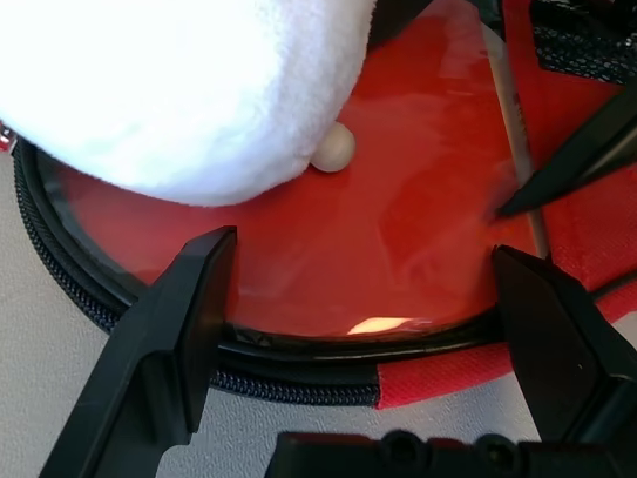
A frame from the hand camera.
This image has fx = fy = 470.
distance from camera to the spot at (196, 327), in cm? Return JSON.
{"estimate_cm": 8.8}
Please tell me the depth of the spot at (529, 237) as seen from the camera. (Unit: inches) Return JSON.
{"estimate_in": 5.6}
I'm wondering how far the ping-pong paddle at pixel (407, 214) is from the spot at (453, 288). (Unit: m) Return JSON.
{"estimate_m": 0.026}
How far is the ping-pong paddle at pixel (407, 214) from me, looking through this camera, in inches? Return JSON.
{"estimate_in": 5.6}
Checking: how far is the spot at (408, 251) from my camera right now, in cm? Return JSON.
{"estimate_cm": 13.7}
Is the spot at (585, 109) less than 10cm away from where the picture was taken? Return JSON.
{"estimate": false}
